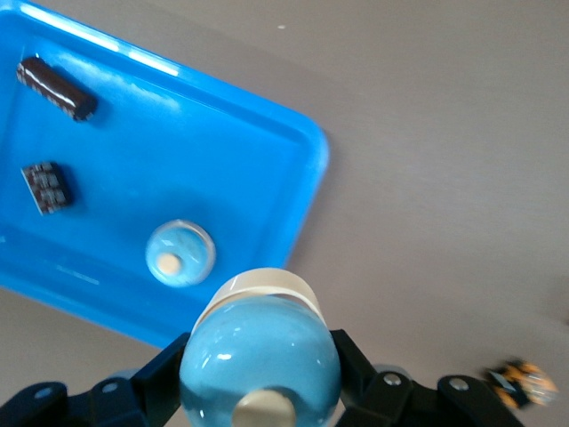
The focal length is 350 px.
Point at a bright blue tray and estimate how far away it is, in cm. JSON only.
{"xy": [176, 144], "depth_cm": 33.9}
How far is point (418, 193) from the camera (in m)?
0.34
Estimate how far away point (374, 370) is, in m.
0.12
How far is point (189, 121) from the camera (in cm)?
33.4
